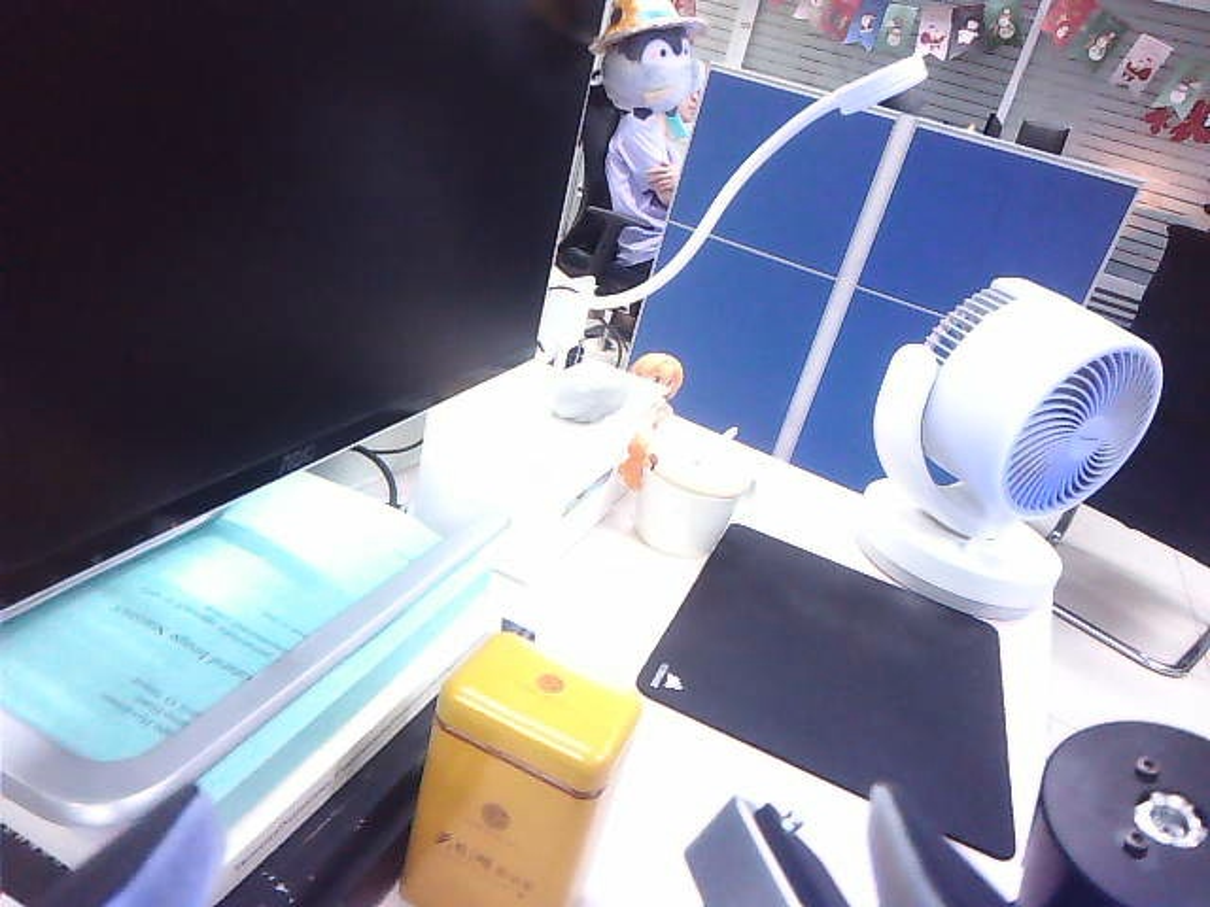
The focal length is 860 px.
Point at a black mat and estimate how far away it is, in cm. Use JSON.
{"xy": [842, 671], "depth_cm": 69.6}
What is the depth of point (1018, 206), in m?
2.304
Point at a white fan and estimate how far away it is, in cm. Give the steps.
Pixel: (1010, 443)
Opposite edges: (909, 590), (1072, 301)
Size in the image = √((1072 - 909)² + (590 - 301)²) = 332 px
Real size ≈ 30.9 cm
Distance from the camera = focal length · real size / size in the image = 860 · 30.9 / 332 = 80.0 cm
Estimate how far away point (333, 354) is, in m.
0.417
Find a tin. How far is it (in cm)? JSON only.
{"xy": [520, 764], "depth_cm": 37.4}
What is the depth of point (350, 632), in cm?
44.0
